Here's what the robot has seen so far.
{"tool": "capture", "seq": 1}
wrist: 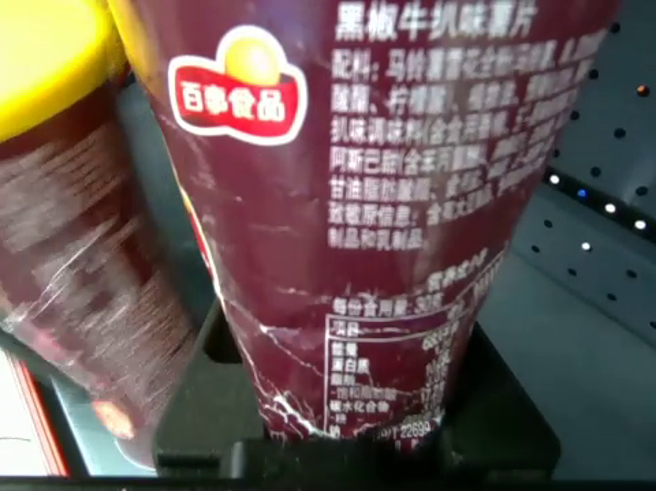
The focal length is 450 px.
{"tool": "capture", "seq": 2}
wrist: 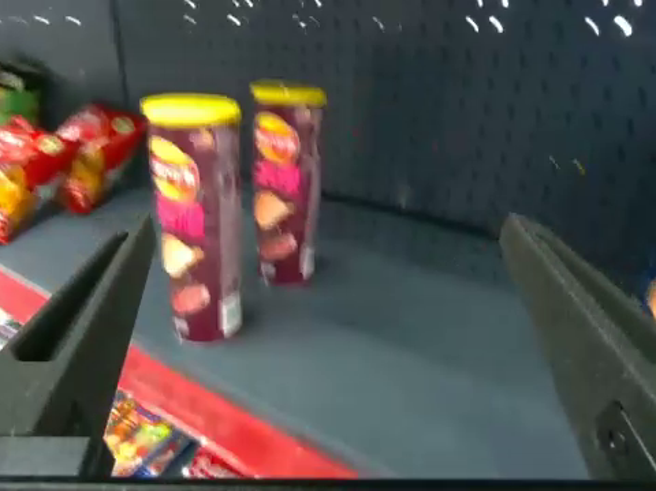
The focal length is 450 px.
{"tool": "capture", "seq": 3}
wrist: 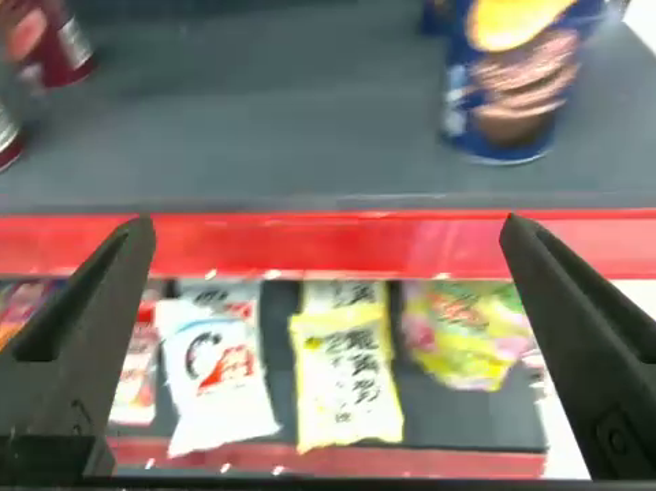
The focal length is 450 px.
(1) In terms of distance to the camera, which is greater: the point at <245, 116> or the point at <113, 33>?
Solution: the point at <113, 33>
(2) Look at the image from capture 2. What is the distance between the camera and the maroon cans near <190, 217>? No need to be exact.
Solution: 33 cm
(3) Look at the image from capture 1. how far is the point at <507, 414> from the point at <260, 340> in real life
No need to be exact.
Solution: 5 cm
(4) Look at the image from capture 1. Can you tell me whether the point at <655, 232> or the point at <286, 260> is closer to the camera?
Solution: the point at <286, 260>
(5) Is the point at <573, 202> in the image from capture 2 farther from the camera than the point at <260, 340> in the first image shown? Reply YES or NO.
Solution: YES
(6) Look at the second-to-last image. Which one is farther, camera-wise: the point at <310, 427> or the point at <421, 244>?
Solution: the point at <421, 244>
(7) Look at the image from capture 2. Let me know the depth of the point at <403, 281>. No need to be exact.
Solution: 52 cm
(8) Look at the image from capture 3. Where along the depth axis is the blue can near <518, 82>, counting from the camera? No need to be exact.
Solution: 26 cm
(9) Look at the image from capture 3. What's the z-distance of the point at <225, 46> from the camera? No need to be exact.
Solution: 42 cm
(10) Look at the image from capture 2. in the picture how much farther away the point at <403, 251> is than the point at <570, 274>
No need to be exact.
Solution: 46 cm
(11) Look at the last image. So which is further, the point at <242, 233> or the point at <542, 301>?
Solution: the point at <242, 233>
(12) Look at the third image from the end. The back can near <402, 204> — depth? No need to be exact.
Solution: 4 cm
